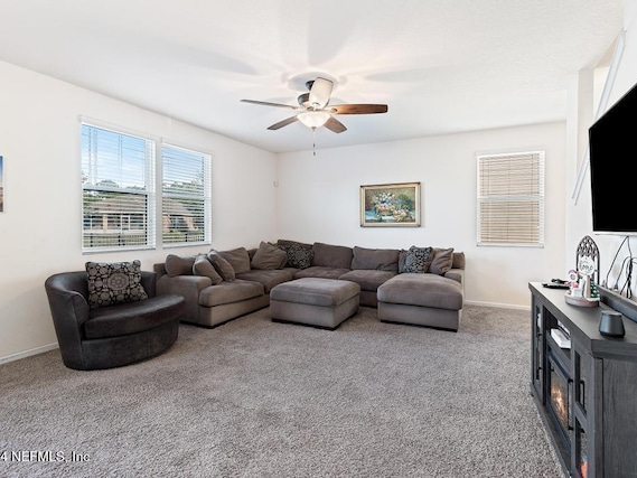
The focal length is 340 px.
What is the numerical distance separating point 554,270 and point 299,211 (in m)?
4.17

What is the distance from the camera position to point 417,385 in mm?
2468

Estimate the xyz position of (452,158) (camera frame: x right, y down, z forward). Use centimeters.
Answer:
(206, -123, 513)

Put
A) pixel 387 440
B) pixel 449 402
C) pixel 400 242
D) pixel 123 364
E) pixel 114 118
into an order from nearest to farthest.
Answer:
pixel 387 440
pixel 449 402
pixel 123 364
pixel 114 118
pixel 400 242

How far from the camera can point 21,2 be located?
2.15 metres

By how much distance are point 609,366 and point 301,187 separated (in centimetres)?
560

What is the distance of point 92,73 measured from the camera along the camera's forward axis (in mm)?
3129

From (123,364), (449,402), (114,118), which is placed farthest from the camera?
(114,118)

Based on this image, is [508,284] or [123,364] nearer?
[123,364]

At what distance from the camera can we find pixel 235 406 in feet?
7.20

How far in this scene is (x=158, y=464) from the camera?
1.67 meters

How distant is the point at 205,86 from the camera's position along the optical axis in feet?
11.1

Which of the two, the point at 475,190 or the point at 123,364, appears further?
the point at 475,190

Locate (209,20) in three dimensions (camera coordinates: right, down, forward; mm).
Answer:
(-740, -1489, 2310)

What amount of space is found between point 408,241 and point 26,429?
15.9 ft

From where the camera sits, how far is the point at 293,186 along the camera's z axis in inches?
256

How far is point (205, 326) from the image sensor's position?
3916 mm

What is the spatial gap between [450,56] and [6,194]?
13.0 ft

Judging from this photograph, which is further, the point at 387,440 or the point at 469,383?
the point at 469,383

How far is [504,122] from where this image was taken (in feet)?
14.9

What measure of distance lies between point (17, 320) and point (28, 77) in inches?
86.5

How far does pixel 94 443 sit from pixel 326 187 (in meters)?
4.99

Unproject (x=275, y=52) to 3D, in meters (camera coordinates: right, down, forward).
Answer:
(-0.34, -1.49, 2.69)
